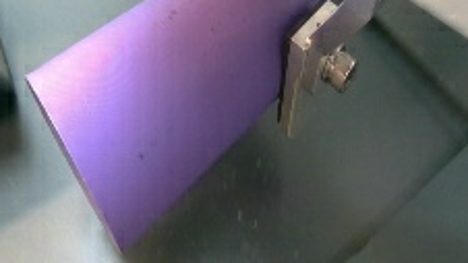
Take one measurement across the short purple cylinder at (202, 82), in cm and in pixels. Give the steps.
Actual size ~ 8.7 cm
Opposite edges: (71, 165), (297, 22)
Apparent size = sqrt((297 - 71)**2 + (165 - 22)**2) = 267 px
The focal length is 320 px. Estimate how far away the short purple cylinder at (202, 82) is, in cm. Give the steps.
Depth = focal length * actual size / apparent size = 320 * 8.7 / 267 = 10.4 cm
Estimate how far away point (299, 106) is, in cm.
12.9
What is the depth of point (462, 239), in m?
0.121
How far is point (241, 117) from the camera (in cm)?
12.1
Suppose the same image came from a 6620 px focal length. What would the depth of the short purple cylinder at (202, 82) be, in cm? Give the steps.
Depth = focal length * actual size / apparent size = 6620 * 8.7 / 267 = 215.7 cm
